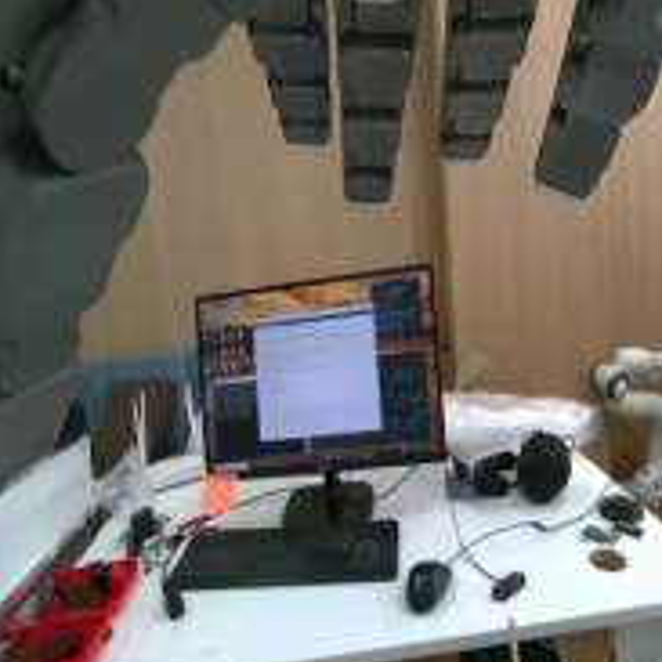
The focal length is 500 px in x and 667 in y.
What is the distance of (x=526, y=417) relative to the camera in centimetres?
113.4

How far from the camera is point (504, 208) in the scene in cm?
249.3

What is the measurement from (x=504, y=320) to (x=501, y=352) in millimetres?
130

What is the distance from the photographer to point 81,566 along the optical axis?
1032mm

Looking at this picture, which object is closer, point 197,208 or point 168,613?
point 168,613

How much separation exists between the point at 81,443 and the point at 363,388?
2.584 ft

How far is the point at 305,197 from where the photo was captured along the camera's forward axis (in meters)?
2.665

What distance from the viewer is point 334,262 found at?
8.814ft

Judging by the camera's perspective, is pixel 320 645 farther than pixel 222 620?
No

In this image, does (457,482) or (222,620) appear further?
(457,482)

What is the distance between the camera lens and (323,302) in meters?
1.086

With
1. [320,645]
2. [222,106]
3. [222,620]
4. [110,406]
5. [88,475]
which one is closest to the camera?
[320,645]

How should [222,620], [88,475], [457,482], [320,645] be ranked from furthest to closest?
[88,475], [457,482], [222,620], [320,645]

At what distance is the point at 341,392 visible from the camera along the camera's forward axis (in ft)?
3.533

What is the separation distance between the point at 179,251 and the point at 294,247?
62.2 centimetres

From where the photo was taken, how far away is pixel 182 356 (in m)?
2.572

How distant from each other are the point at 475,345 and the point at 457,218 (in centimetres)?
50.2

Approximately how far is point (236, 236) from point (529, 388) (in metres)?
1.676

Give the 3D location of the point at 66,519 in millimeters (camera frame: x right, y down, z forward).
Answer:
(-652, 351, 1236)

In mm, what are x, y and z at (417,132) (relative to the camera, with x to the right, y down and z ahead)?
(461, -794, 2616)

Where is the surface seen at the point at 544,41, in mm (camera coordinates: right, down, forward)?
(1070, -1094, 2442)

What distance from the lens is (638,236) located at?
8.285ft

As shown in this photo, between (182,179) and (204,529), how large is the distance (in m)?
1.905
